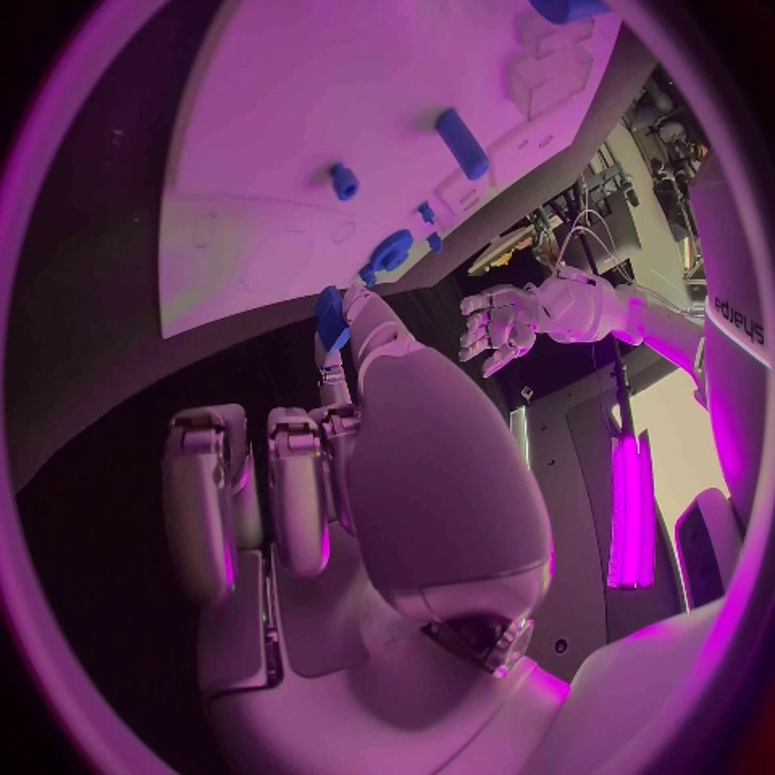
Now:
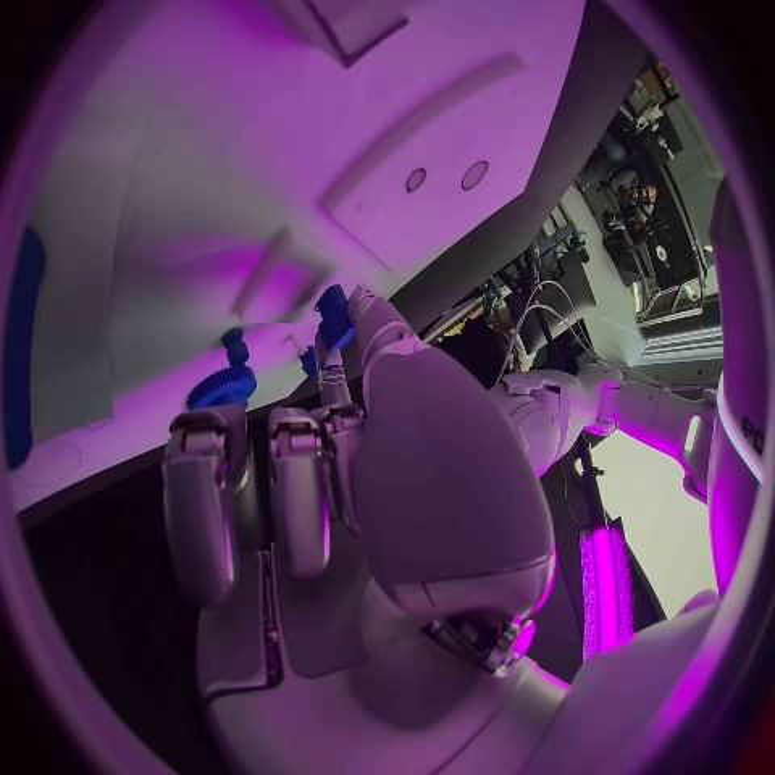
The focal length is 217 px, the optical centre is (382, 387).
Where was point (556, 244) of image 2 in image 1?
[604, 182]
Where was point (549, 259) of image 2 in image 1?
[597, 196]
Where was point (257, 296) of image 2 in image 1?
[452, 185]
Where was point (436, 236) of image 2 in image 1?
[519, 170]
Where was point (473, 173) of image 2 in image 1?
[545, 141]
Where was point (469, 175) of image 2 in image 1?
[543, 142]
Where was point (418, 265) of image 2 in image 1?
[505, 187]
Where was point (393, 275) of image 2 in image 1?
[492, 191]
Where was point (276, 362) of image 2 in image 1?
[417, 239]
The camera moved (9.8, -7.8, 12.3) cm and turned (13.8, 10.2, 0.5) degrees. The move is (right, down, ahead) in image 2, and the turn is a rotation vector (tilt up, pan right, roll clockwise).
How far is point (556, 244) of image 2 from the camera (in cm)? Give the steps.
In image 1: (604, 182)
Lens distortion: too large to triangulate
Estimated depth ~ 90.9 cm
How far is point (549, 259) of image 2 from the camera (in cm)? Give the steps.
In image 1: (597, 196)
Lens distortion: too large to triangulate
Estimated depth ~ 98.1 cm
